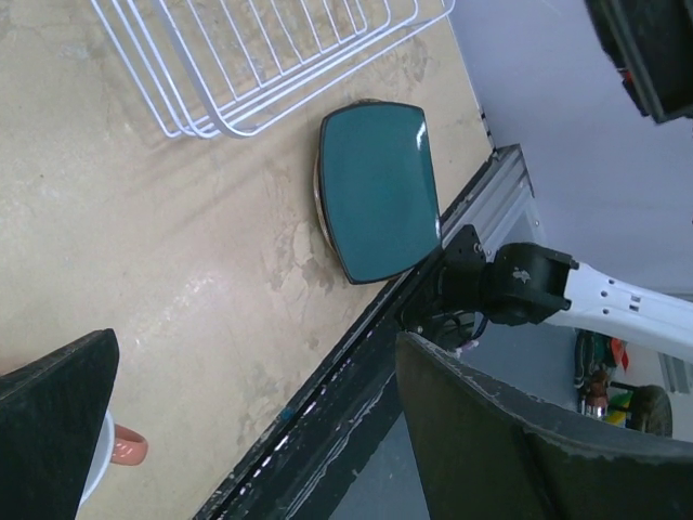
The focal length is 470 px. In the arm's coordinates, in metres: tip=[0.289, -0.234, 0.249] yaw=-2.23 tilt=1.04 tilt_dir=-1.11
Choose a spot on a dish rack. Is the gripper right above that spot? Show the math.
Dish rack: pixel (232, 60)
Going straight down, the gripper lands at: (71, 307)
Offset right in the image ≈ 0.129 m
Offset up in the image ≈ 0.220 m
Image right, in the arm's axes = (cos(yaw), sin(yaw)) = (cos(-2.23), sin(-2.23)) = (-0.612, -0.790)
Image up, in the arm's axes = (-sin(yaw), cos(yaw)) = (0.790, -0.612)
Move = offset right · image right + offset up · image up = 0.129 · (-0.612, -0.790) + 0.220 · (0.790, -0.612) = (0.095, -0.237) m
Target = tip + move = (0.289, -0.234) + (0.095, -0.237) = (0.384, -0.471) m
Distance to move = √(0.095² + (-0.237)²) = 0.255 m
Lined up (within 0.02 m)? 0.255 ≥ 0.02, so no
